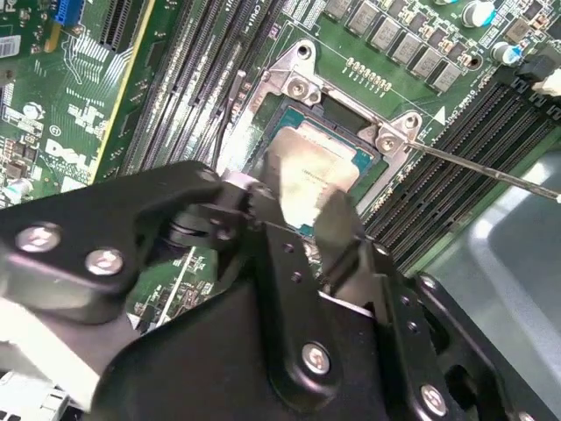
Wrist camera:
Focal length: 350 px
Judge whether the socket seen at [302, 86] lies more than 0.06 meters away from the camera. Yep
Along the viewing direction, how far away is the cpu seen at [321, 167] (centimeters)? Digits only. 15.9
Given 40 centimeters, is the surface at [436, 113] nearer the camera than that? Yep
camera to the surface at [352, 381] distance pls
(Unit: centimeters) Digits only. 7.2
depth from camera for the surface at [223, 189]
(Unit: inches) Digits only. 4.6
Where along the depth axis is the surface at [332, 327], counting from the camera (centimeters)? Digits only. 7.7
